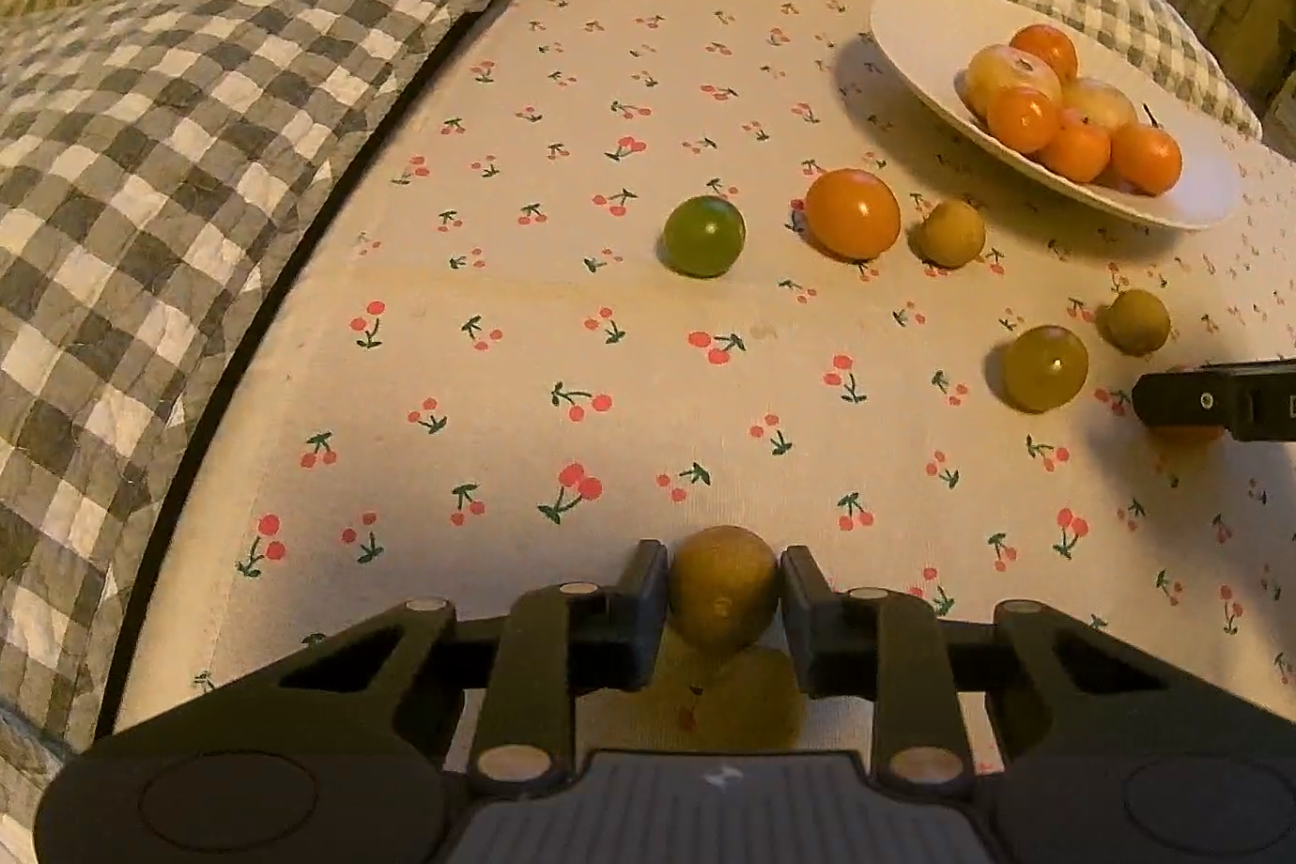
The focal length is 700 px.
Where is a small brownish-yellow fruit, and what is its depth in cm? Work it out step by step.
Pixel: (724, 580)
Edges: (723, 526), (723, 656)
Size in the image = 656 − 526 = 130 px
Real size ≈ 2.9 cm
Distance = focal length × real size ÷ size in the image = 700 × 2.9 ÷ 130 = 15.6 cm
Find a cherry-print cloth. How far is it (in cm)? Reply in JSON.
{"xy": [485, 394], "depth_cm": 19.5}
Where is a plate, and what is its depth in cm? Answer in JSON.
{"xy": [928, 30], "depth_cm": 32.5}
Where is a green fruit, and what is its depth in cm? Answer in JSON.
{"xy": [1042, 361], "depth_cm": 21.3}
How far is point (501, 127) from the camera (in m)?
0.268
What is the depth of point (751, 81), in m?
0.318
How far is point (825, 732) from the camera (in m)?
0.155
